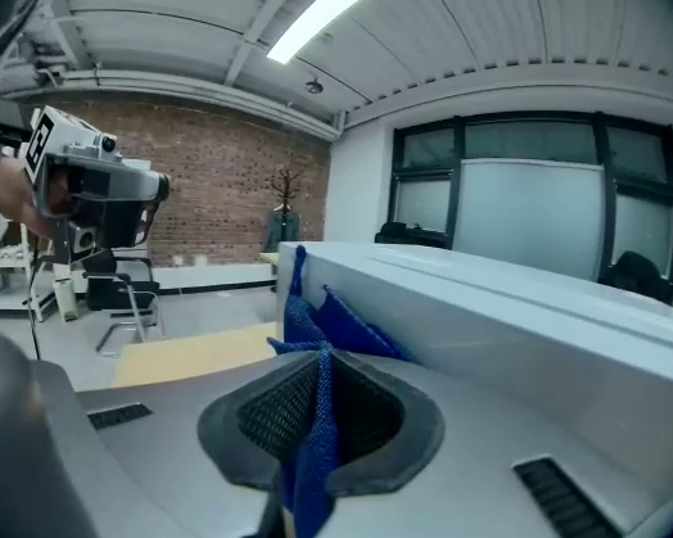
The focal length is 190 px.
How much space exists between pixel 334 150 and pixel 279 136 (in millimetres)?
1029

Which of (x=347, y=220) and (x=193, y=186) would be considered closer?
(x=193, y=186)

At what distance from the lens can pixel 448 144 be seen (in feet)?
6.73

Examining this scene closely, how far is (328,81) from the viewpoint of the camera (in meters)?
1.84

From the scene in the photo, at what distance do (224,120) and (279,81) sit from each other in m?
0.90

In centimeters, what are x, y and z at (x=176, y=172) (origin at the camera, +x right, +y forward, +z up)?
(-195.9, 177.7, 115.8)

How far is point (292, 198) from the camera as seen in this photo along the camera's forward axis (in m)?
2.88

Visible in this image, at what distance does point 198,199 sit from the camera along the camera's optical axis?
6.700ft

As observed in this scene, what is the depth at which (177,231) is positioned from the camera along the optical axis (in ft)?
6.48

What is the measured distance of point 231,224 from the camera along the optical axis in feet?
7.87

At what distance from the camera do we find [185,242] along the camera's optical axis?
6.787 feet

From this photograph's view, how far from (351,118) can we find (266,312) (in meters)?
3.10

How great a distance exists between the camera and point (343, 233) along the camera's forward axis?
10.131ft

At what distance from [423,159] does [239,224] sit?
273.1 cm

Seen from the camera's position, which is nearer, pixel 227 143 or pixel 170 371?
pixel 170 371

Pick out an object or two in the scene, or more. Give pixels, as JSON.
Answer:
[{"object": "cloth", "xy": [324, 411]}]

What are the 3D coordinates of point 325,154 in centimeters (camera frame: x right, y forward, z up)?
(-17.7, 306.9, 200.2)
